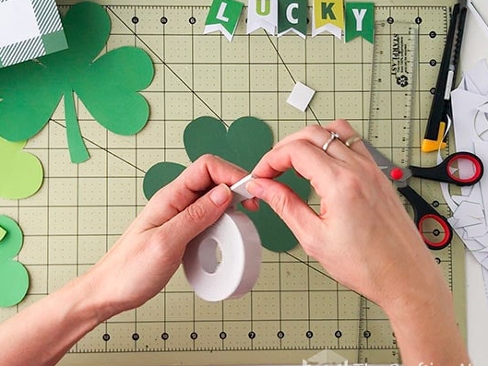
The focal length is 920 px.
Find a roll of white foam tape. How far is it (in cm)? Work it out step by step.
Location: (231, 261)
Opposite edges: (203, 298), (246, 216)
Size in the image = √((246 - 203)² + (298 - 216)²) = 93 px
Real size ≈ 6.9 cm
Distance from the camera = focal length × real size / size in the image = 920 × 6.9 / 93 = 68.3 cm
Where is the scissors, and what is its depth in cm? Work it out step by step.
Location: (418, 201)
Opposite edges: (367, 141), (452, 236)
Size in the image = √((452 - 367)² + (236 - 141)²) = 127 px
Real size ≈ 11.0 cm
Distance from the camera = focal length × real size / size in the image = 920 × 11.0 / 127 = 79.7 cm
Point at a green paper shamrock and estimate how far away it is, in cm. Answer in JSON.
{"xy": [69, 77], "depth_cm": 80.2}
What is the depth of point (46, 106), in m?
0.800
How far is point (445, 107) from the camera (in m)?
0.807
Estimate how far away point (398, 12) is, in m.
0.813
